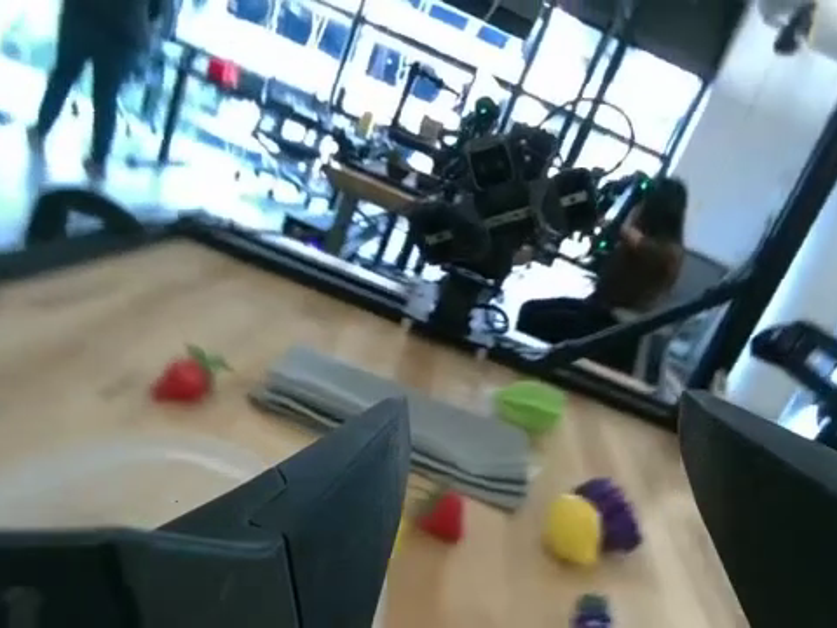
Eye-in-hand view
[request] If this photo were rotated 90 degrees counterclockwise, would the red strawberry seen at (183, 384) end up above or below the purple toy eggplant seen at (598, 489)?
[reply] Below
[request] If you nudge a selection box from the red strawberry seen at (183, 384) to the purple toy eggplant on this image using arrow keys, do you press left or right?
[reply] Right
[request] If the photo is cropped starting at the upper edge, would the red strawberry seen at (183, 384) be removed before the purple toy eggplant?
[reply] Yes
